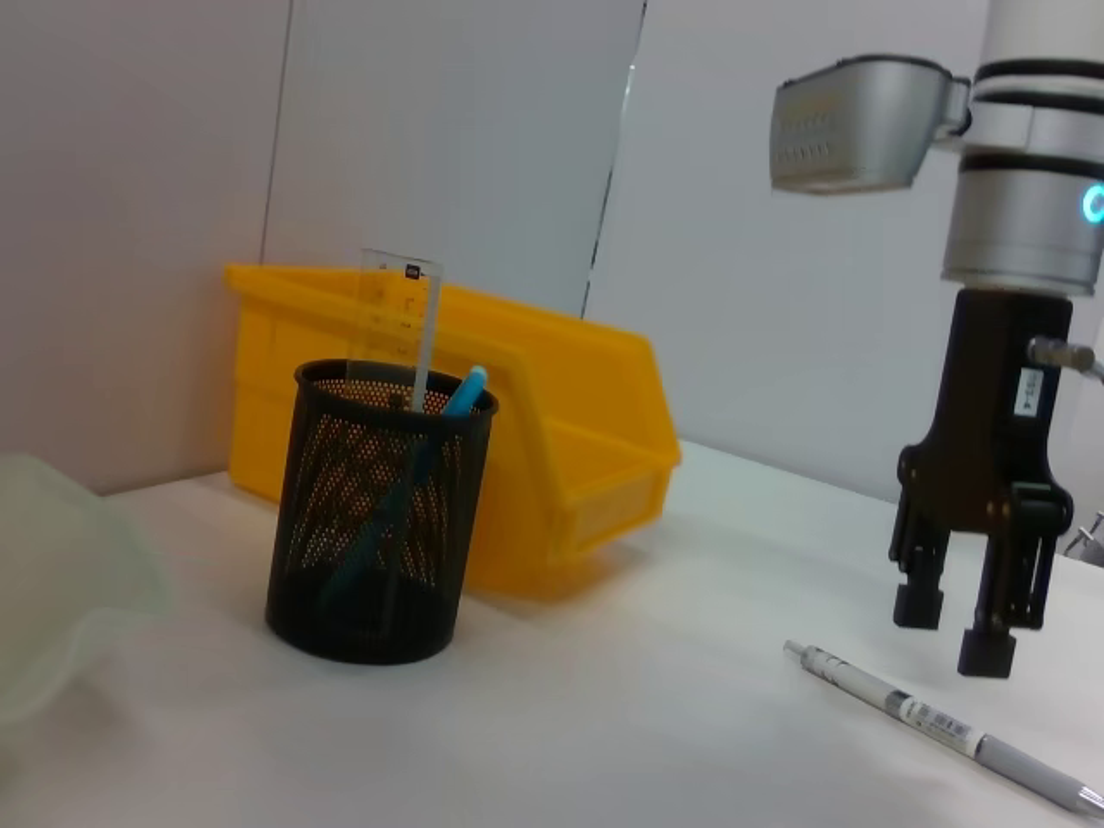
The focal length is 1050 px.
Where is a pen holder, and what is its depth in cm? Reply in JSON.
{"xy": [382, 478], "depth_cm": 39.6}
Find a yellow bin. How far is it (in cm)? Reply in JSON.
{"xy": [583, 447], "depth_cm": 59.1}
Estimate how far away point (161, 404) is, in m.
0.553
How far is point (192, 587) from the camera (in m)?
0.452
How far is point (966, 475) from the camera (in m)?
0.407
